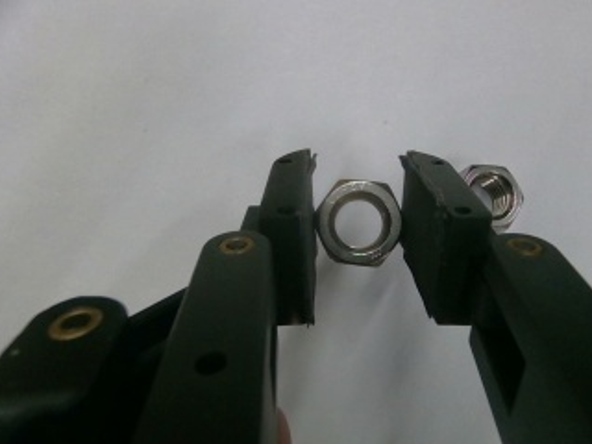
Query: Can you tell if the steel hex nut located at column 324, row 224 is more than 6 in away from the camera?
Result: No
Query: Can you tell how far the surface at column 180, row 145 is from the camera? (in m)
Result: Around 0.137 m.
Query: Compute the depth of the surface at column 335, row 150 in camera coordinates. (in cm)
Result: Around 13.6 cm.
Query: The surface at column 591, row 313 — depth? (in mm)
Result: I'd say 58 mm.
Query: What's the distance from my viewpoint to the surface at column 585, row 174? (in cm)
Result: 13.5 cm.
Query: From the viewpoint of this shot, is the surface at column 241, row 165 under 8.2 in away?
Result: Yes
